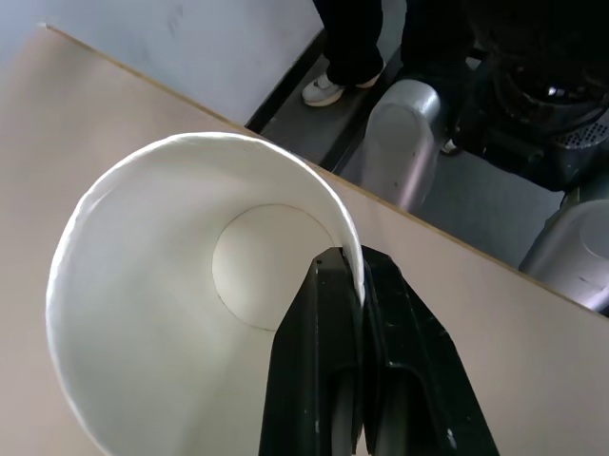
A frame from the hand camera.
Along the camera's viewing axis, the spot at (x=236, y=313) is 14.5 centimeters out.
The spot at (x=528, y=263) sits 42.0 centimeters from the camera.
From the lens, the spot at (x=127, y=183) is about 8.6 centimeters away.
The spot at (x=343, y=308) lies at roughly 6.7 centimeters from the camera.
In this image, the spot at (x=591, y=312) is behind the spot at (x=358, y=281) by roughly 15.7 centimeters.
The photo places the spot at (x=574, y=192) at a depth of 36.0 centimeters.
